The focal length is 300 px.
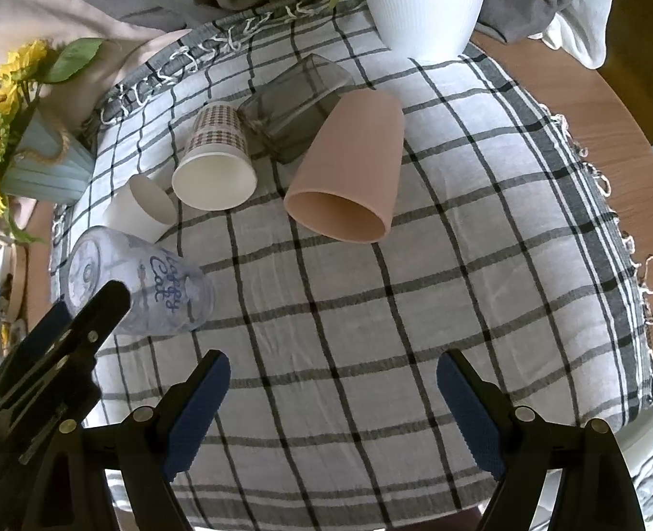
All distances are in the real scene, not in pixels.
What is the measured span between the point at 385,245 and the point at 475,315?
0.288ft

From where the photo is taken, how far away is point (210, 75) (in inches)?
13.05

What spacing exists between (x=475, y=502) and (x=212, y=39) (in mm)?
619

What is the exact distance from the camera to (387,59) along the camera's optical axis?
0.898ft

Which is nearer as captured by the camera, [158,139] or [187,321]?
[187,321]

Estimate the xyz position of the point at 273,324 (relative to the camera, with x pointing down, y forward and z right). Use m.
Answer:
(0.047, 0.232, -0.043)

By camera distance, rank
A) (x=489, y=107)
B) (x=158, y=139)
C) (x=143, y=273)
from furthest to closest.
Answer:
(x=158, y=139) → (x=489, y=107) → (x=143, y=273)

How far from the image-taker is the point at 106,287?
11.5cm

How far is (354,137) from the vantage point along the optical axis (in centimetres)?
18.3

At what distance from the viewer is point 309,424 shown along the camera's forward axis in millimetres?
207

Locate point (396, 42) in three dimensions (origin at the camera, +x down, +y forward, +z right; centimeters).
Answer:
(-25.3, 25.8, 7.7)

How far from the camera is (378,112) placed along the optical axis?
0.193 meters

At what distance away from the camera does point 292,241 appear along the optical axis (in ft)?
0.804

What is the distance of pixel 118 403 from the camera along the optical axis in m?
0.251

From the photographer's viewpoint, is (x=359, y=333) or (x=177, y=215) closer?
(x=359, y=333)

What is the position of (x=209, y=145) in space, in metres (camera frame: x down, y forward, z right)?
(-0.096, 0.208, -0.093)

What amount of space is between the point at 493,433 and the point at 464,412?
20 millimetres

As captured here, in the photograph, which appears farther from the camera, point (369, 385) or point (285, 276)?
point (285, 276)

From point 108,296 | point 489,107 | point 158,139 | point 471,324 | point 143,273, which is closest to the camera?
point 108,296

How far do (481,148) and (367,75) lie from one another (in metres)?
0.145

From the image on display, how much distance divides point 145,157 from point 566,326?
1.633 feet

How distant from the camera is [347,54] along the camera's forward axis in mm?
287
